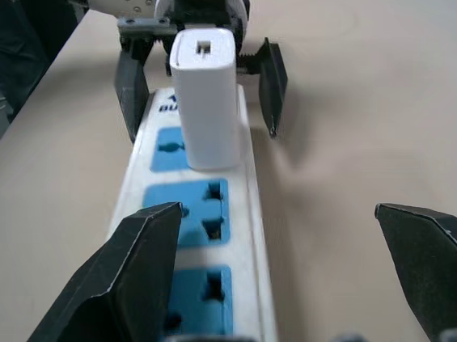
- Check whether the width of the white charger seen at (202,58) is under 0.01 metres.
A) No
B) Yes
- A)
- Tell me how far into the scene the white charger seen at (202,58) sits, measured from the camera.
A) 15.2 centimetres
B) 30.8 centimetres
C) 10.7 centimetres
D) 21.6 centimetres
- C)
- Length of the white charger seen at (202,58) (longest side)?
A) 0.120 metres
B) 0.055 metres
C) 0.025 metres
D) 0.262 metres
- B)
